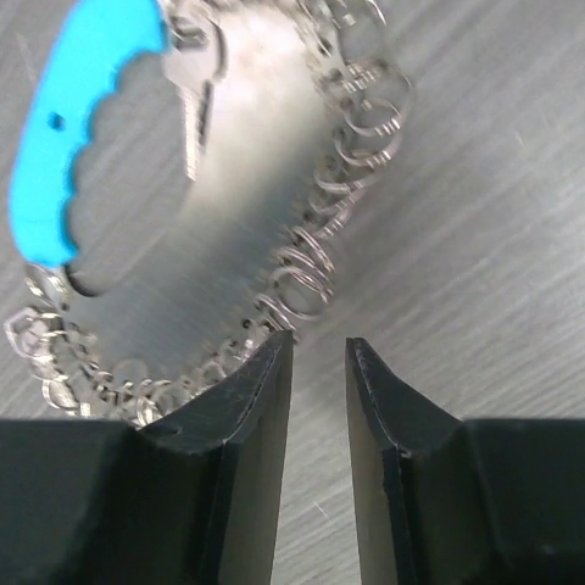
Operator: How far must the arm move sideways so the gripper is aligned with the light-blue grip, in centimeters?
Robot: 7.7cm left
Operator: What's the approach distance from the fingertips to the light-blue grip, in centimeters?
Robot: 9.9cm
